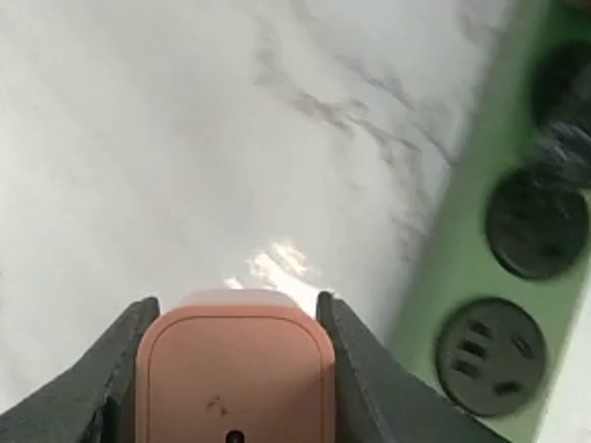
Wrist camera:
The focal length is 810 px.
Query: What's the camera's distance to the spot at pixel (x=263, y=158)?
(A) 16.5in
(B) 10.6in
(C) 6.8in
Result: (B)
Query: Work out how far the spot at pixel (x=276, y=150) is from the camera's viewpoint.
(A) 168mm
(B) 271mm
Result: (B)
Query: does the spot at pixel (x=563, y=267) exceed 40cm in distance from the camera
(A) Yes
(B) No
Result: (B)
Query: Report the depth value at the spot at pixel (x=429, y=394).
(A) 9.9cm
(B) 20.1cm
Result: (A)
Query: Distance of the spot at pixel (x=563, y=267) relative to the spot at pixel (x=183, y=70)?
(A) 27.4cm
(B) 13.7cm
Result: (B)
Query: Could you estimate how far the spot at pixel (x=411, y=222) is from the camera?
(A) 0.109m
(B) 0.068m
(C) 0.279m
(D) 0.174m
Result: (C)
